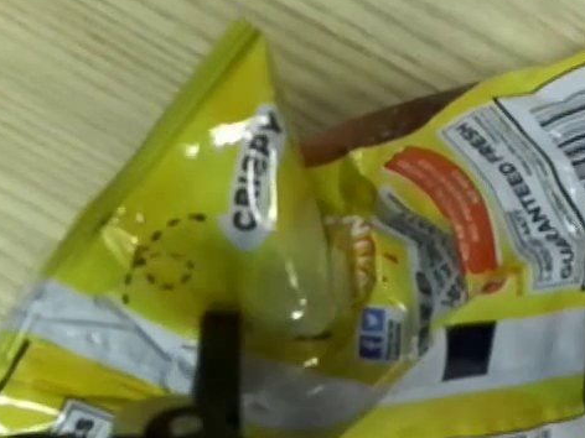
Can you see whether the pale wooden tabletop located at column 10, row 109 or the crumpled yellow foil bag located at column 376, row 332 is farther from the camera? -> In terms of distance to the camera, between the pale wooden tabletop located at column 10, row 109 and the crumpled yellow foil bag located at column 376, row 332 the larger belongs to the pale wooden tabletop.
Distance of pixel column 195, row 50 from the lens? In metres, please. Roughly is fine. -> The range from the camera to pixel column 195, row 50 is 0.21 m.
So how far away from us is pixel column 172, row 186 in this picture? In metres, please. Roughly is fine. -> The z-distance from the camera to pixel column 172, row 186 is 0.14 m.
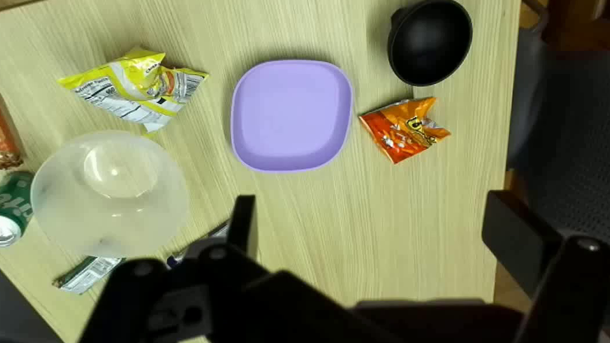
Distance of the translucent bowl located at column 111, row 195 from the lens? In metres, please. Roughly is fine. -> The range from the camera to the translucent bowl located at column 111, row 195 is 0.66 m.
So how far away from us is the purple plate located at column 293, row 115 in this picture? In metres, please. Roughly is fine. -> The z-distance from the camera to the purple plate located at column 293, row 115 is 0.66 m.
